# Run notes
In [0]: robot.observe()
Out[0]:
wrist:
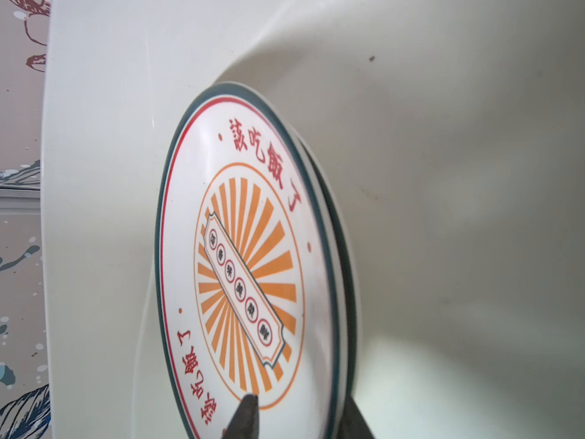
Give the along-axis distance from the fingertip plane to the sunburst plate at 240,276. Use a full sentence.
Ignoring sideways offset, the sunburst plate at 240,276 is ahead of the fingertips along the approach axis by 66mm.
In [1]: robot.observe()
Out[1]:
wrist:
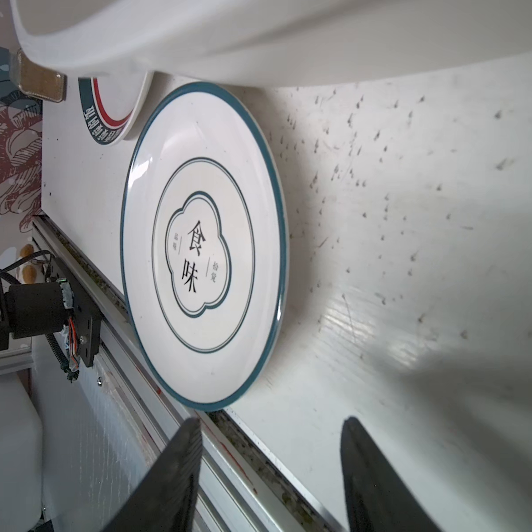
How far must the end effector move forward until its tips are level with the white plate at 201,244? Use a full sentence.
The forward offset of the white plate at 201,244 from the gripper's fingertips along the gripper's axis is 110mm.
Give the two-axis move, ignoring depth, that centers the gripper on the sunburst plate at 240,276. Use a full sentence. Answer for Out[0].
To line the gripper up with the sunburst plate at 240,276, it should move 29mm to the left and 4mm up.
